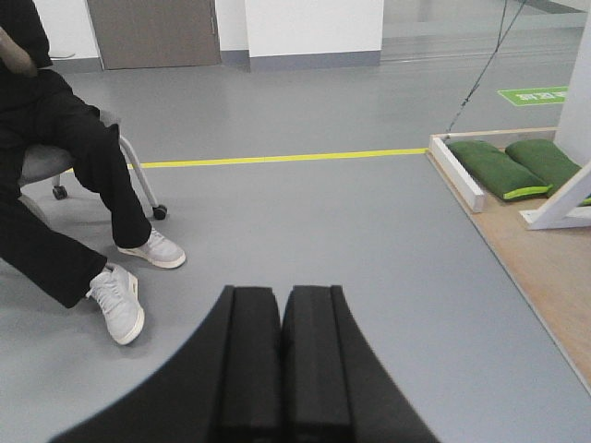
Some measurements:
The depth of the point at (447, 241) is 5 ft.
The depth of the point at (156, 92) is 10 ft.
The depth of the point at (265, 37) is 11 ft.
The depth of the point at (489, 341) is 4 ft.
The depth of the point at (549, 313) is 4 ft.
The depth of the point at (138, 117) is 9 ft.
